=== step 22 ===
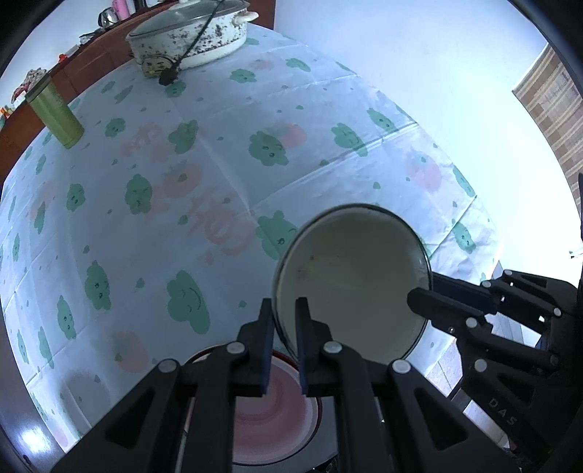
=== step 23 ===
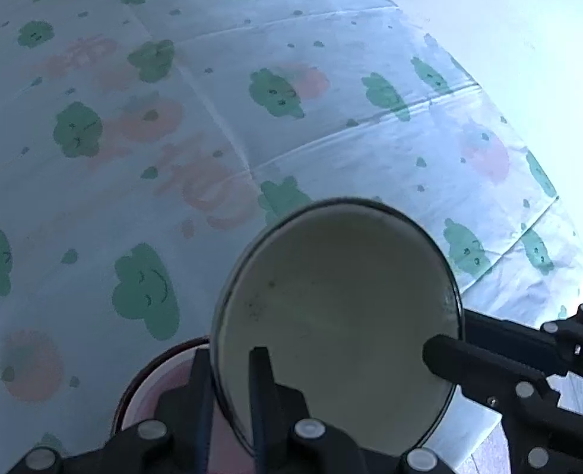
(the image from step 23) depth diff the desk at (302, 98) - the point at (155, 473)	26.7 cm
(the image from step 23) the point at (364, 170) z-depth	31.6 cm
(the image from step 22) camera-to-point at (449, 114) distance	37.2 cm
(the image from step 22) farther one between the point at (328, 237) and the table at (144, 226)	The table at (144, 226)
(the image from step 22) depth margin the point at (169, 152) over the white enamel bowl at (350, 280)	10.2 cm
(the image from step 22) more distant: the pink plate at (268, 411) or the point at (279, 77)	The point at (279, 77)
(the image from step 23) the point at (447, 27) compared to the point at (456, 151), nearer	The point at (456, 151)
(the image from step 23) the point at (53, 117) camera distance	26.5 cm
